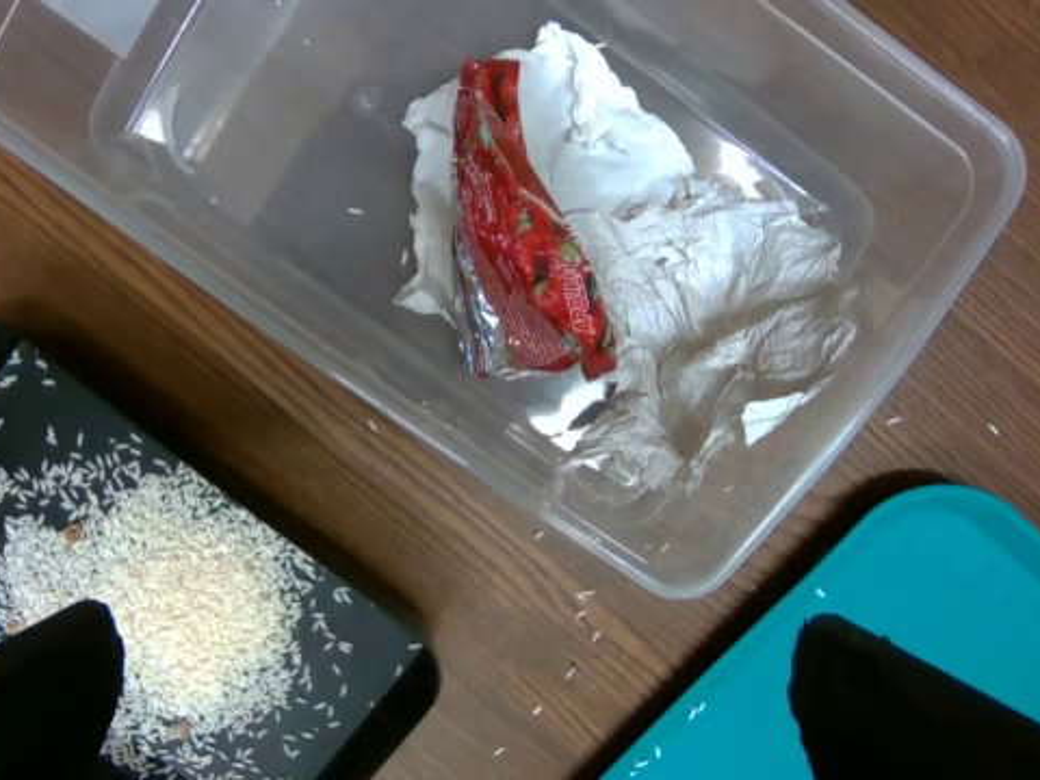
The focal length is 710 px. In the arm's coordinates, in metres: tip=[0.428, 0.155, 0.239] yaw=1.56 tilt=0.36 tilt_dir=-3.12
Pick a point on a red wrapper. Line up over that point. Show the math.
Red wrapper: pixel (536, 326)
Where the gripper would land: (462, 447)
Error right in the picture ≈ 0.029 m
Error up in the picture ≈ 0.041 m
Picture right, in the arm's axes = (cos(yaw), sin(yaw)) = (cos(1.56), sin(1.56)) = (0.011, 1.000)
Picture up, in the arm's axes = (-sin(yaw), cos(yaw)) = (-1.000, 0.011)
Move = error right * picture right + error up * picture up = 0.029 * (0.011, 1.000) + 0.041 * (-1.000, 0.011) = (-0.041, 0.029) m
Goal = tip + move = (0.428, 0.155) + (-0.041, 0.029) = (0.387, 0.184) m
Length of the move = sqrt((-0.041)^2 + 0.029^2) = 0.050 m
Lined up already (within 0.02 m)? 0.050 >= 0.02, so no
